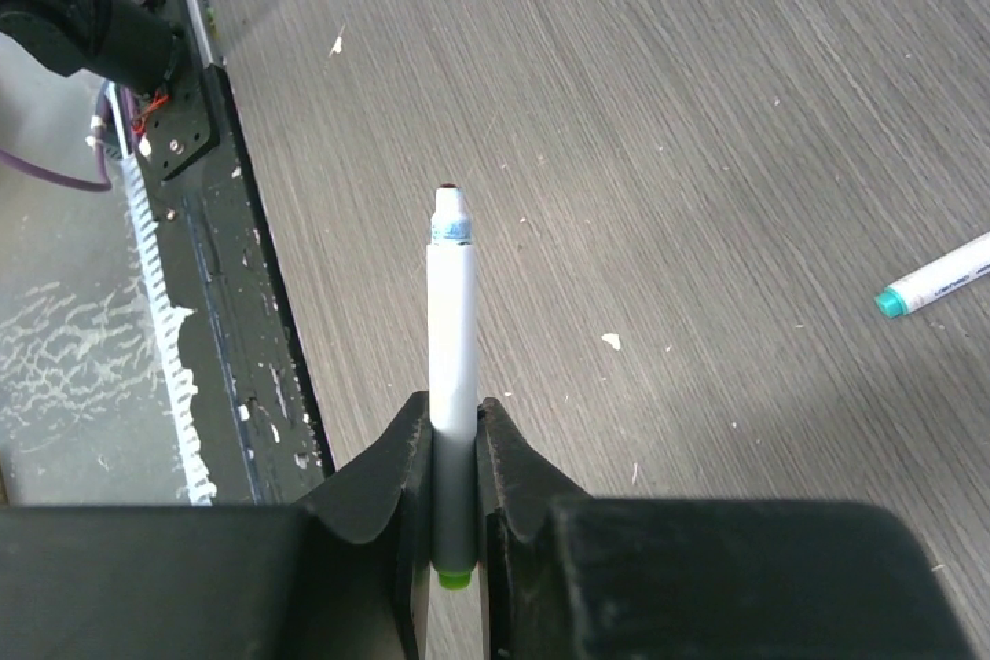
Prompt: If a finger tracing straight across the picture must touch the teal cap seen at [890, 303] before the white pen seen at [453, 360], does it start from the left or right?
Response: right

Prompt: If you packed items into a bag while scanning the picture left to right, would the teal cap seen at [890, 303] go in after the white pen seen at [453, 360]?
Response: yes

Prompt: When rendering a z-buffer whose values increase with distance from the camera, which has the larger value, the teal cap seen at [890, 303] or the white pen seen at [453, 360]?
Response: the teal cap

